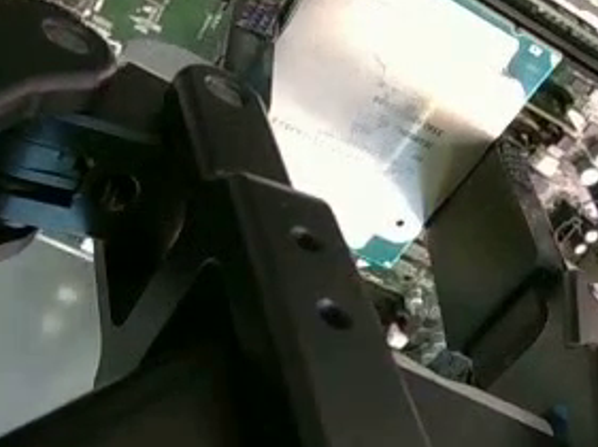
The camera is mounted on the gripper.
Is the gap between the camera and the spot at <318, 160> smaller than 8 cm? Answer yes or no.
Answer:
No
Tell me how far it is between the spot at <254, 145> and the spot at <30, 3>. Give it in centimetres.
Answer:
3.4 cm
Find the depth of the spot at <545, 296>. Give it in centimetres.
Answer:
13.0 cm
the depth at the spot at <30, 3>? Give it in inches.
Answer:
4.3 in
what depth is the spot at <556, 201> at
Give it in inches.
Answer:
15.0 in
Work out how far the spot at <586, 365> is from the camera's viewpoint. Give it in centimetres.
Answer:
10.5 cm
